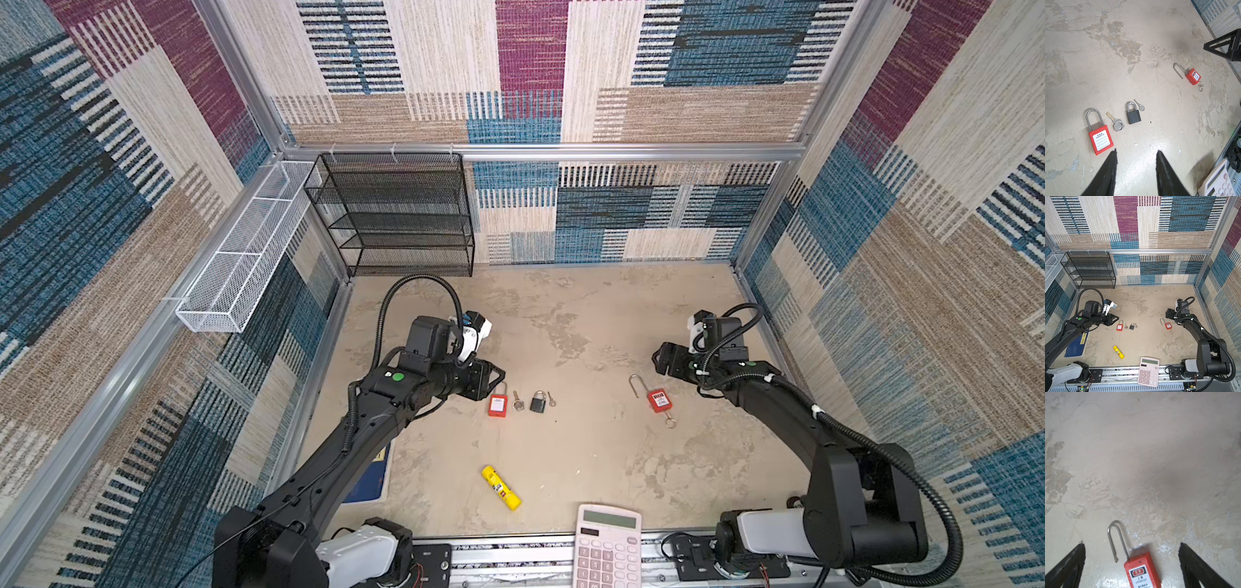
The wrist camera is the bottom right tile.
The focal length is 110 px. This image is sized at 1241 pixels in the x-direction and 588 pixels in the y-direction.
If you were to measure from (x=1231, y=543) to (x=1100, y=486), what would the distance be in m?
0.217

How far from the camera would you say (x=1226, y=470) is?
0.168 m

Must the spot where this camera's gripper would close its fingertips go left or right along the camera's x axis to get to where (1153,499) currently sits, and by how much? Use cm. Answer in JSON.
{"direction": "right", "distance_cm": 2.6}

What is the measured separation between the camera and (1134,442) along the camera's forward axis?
206 millimetres

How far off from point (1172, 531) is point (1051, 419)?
386 millimetres

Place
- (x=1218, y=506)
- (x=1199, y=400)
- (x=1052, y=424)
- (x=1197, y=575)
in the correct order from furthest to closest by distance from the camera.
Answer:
(x=1052, y=424) → (x=1199, y=400) → (x=1218, y=506) → (x=1197, y=575)

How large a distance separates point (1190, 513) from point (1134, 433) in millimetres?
163

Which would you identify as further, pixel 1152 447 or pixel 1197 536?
pixel 1152 447

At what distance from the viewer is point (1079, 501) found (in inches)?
8.57

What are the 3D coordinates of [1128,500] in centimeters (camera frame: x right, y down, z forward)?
(-2.6, 1.7, 19.4)

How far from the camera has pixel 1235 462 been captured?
16.7cm

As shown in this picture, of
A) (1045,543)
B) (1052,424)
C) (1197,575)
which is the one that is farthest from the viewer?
(1052,424)

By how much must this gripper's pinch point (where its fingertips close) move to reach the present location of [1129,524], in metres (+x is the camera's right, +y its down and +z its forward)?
(-0.014, 0.006, 0.094)

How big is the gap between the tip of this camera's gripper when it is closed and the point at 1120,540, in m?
0.104

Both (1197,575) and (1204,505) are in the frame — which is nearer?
(1197,575)

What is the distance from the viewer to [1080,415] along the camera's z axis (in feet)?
0.811

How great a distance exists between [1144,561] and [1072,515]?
168mm

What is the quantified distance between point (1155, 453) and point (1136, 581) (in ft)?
0.617

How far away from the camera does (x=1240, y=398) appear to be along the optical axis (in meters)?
0.175

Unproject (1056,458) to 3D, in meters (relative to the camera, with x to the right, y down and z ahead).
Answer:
(-0.212, -0.072, 0.249)

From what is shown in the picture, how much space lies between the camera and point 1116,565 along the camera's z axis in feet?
0.607

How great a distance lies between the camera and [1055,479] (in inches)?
9.49

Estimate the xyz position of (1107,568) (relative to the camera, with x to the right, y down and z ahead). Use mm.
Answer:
(-63, 128, 188)

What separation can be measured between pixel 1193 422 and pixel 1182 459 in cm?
5.9

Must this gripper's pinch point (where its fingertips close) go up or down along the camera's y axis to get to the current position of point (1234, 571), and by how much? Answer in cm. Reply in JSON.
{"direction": "down", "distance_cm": 4.6}

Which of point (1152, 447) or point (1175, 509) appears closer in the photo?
point (1175, 509)

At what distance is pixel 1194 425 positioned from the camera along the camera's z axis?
0.185 m
